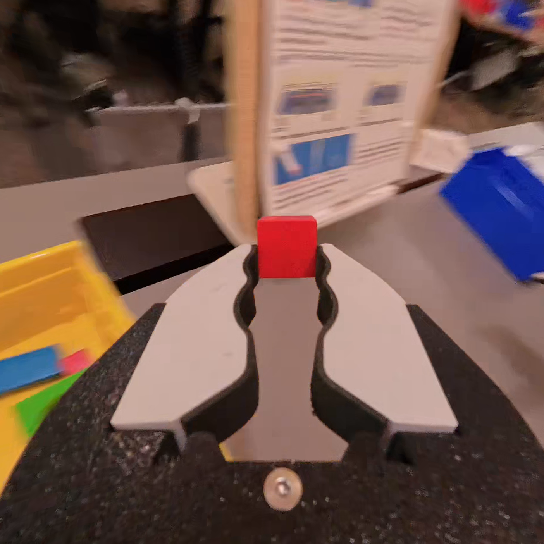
Input: Between the blue box near (x=525, y=217) and the tilted display stand near (x=336, y=64), how far is it?
Output: about 52.5 cm
Input: Give an estimate of the distance between pixel (x=498, y=177) and the small red block near (x=286, y=250).
Output: about 88.2 cm
Input: So how far away from us is pixel (x=226, y=216) in this picture?
Output: about 45.5 cm
Input: So how far is pixel (x=214, y=199) from pixel (x=226, y=90)?
Output: about 181.1 cm
Input: Can you tell me which is farther away, the small red block near (x=286, y=250) or the blue box near (x=525, y=217)?
Output: the blue box
